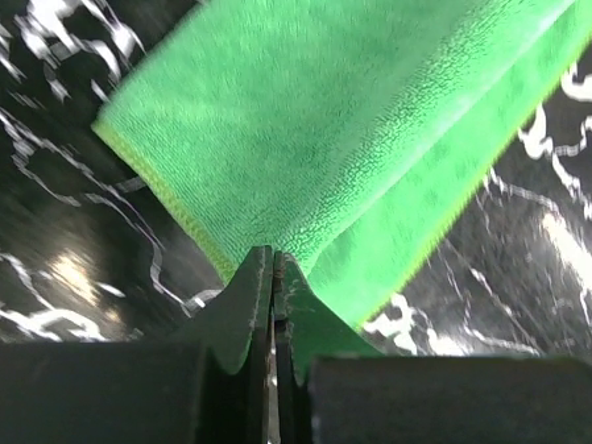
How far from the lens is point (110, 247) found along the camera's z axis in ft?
0.732

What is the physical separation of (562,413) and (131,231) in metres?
0.212

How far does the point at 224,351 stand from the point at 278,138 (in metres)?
0.124

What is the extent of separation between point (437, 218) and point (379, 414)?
24.4 cm

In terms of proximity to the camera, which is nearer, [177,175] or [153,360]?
[153,360]

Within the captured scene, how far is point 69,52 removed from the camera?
20.3 cm

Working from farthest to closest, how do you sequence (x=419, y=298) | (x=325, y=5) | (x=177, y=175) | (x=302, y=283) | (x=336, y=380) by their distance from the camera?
(x=419, y=298) > (x=325, y=5) > (x=177, y=175) > (x=302, y=283) > (x=336, y=380)

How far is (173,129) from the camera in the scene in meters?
0.196

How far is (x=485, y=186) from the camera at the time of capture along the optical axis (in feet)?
0.911

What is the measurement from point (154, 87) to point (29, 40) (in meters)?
0.053

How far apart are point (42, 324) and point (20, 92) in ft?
0.324

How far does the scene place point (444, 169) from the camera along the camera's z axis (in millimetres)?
261

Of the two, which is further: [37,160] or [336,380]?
[37,160]

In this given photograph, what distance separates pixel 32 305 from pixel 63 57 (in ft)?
0.346

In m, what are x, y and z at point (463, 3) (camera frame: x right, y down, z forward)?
(0.054, -0.071, 0.164)

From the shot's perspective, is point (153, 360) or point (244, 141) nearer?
point (153, 360)

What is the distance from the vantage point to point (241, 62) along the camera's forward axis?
0.681ft

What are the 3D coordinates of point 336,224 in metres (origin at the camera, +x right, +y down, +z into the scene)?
(0.012, 0.001, 0.151)

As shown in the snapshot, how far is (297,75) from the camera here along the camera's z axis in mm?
203

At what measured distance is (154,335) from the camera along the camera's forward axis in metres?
0.237

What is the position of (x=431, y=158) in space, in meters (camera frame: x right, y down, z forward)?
(0.067, -0.032, 0.256)

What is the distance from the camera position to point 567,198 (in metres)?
0.296

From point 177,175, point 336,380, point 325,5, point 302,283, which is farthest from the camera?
point 325,5
